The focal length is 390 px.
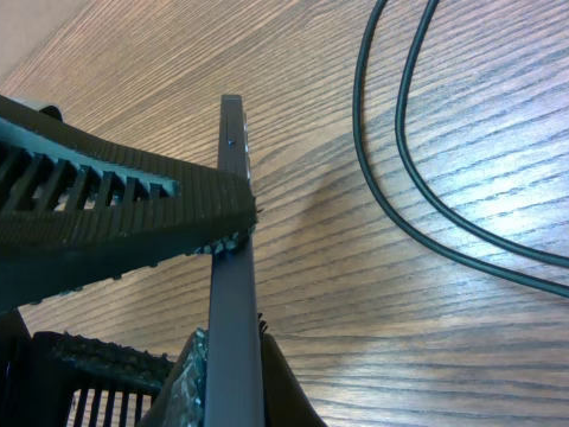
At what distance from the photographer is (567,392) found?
0.18m

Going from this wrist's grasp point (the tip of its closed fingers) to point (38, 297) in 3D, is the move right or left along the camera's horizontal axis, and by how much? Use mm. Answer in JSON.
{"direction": "left", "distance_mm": 28}

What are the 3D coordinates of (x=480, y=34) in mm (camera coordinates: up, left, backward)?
(95, -103, -214)

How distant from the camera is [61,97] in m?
0.40

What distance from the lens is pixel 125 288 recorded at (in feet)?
1.02

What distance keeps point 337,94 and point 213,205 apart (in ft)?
0.64

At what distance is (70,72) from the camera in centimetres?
40.0

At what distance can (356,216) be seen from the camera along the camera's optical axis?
0.757 feet

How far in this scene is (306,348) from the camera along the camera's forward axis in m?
0.23

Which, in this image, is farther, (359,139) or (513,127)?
(359,139)

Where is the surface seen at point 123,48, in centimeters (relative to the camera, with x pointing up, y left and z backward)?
(16.2, 15.7, -35.9)

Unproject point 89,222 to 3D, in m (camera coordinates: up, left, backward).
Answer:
(-0.001, 0.032, -0.059)

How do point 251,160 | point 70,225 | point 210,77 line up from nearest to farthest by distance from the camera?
point 70,225 < point 251,160 < point 210,77

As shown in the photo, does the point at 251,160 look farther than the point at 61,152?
Yes

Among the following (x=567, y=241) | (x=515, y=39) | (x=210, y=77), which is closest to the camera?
(x=567, y=241)

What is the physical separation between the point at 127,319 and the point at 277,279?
0.476ft

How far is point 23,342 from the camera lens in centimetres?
12.6

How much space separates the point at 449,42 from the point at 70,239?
22.8 centimetres

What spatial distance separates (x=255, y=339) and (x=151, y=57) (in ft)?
1.11

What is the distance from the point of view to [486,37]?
21.3 centimetres

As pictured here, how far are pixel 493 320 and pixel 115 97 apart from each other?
34.8cm

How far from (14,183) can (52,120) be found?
0.052 ft

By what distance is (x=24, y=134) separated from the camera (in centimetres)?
7.4

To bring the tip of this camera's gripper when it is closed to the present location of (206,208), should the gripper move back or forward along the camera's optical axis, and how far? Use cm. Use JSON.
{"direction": "back", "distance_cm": 2.3}

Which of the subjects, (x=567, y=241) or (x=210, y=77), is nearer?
(x=567, y=241)

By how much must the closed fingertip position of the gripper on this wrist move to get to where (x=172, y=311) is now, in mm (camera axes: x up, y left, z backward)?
(-40, 75, -191)

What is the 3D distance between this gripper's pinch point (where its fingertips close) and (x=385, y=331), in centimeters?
13.9
